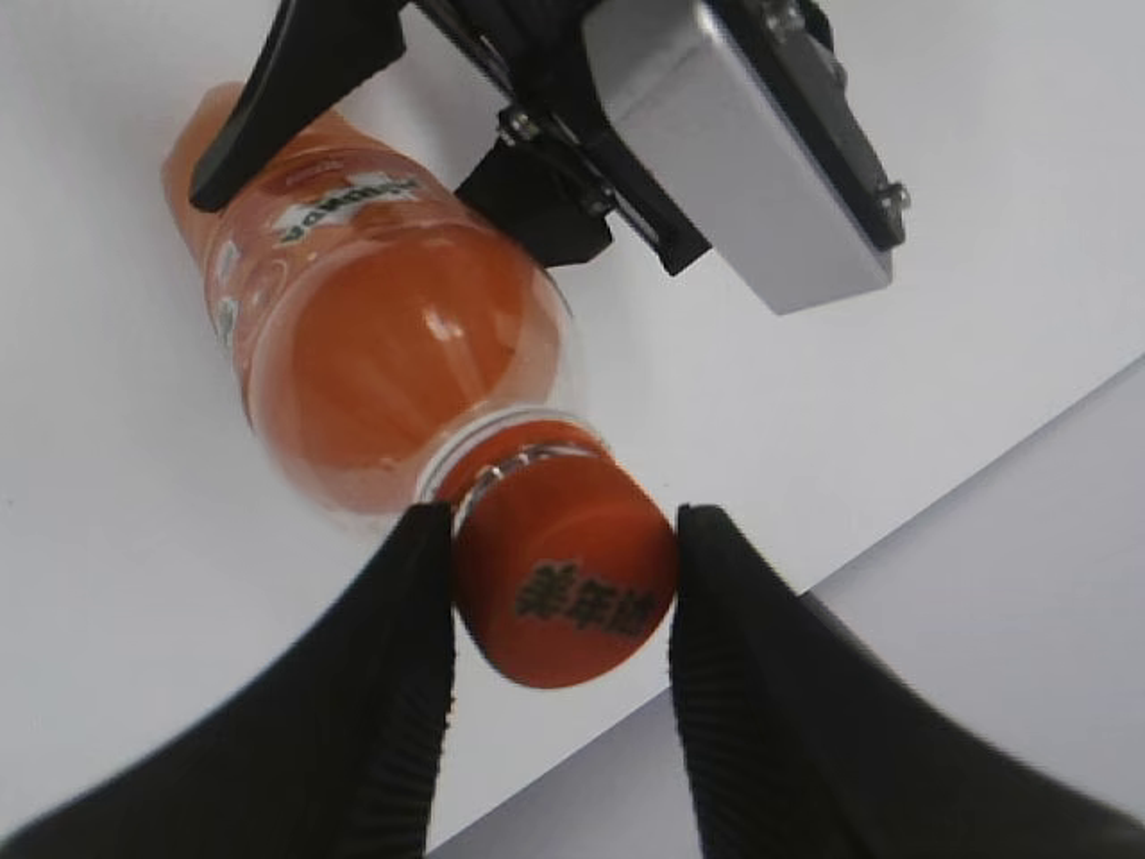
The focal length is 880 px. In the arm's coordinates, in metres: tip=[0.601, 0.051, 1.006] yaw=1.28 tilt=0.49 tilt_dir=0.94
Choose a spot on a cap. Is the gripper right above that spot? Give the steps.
Cap: pixel (564, 577)
Spot straight below the gripper: (568, 581)
Gap right in the picture ≈ -0.006 m
Gap up in the picture ≈ 0.012 m
Picture right, in the arm's axes = (cos(yaw), sin(yaw)) = (cos(1.28), sin(1.28)) = (0.287, 0.958)
Picture up, in the arm's axes = (-sin(yaw), cos(yaw)) = (-0.958, 0.287)
Move = gap right · picture right + gap up · picture up = -0.006 · (0.287, 0.958) + 0.012 · (-0.958, 0.287) = (-0.013, -0.002) m
Target = tip + move = (0.601, 0.051) + (-0.013, -0.002) = (0.588, 0.049) m
Distance to move = √((-0.013)² + (-0.002)²) = 0.013 m
Lined up (within 0.02 m)? 0.013 < 0.02, so yes
